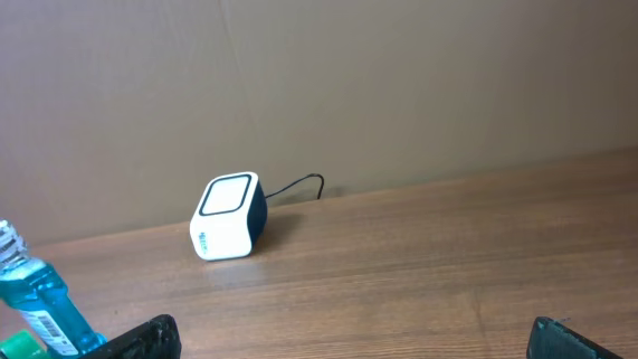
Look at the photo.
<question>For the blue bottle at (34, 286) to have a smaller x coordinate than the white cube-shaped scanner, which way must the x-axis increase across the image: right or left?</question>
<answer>right</answer>
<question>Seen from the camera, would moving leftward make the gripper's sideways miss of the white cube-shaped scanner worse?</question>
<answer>no</answer>
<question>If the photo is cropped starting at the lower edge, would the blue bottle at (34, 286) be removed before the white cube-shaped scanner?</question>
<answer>yes</answer>
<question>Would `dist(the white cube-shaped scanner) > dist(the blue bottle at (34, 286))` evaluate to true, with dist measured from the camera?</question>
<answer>yes</answer>
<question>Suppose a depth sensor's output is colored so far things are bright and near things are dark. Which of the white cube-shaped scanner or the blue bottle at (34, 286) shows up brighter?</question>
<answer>the white cube-shaped scanner</answer>
